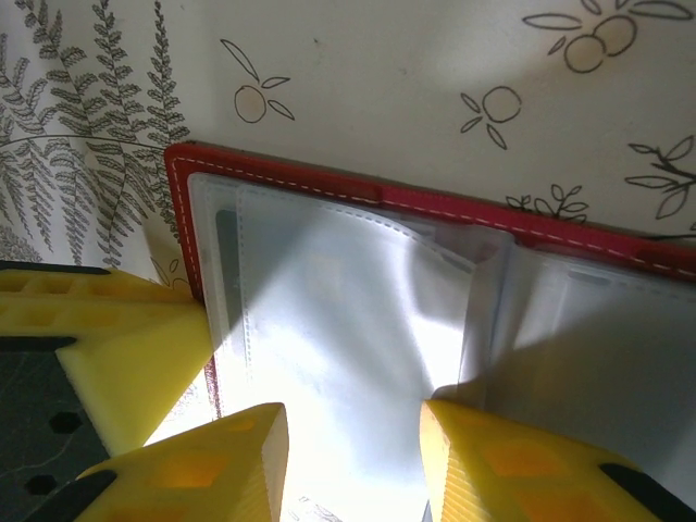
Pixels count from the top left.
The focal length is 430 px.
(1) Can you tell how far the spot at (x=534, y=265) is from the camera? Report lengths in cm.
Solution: About 7.2cm
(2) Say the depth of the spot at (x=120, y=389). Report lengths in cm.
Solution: About 9.9cm
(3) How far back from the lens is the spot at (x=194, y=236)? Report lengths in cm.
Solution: About 11.4cm
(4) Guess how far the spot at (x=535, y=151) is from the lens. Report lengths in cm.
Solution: About 6.8cm
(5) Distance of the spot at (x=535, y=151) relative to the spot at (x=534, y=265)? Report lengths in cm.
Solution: About 1.9cm
